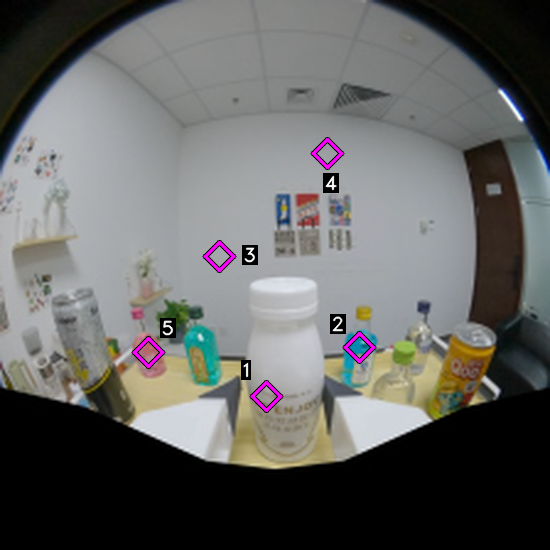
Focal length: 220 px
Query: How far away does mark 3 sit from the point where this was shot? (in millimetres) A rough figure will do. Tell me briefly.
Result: 1957 millimetres, roughly.
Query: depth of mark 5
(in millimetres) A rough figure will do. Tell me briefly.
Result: 237 millimetres or so.
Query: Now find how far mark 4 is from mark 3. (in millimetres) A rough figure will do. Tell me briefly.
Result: Roughly 1433 millimetres.
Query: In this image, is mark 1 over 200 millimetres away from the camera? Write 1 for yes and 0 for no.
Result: 0
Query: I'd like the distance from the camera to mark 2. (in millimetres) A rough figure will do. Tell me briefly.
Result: 214 millimetres.
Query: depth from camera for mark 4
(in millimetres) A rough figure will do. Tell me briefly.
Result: The camera is 1760 millimetres from mark 4.
